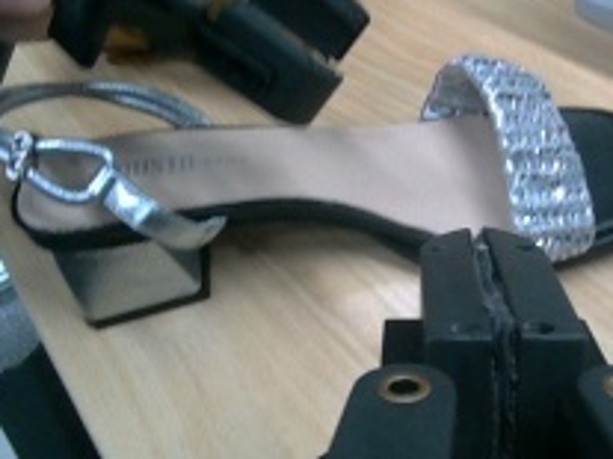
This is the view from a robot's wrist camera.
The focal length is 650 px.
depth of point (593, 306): 215 millimeters.
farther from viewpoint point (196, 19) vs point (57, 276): Point (57, 276).
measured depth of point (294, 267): 261 millimeters.
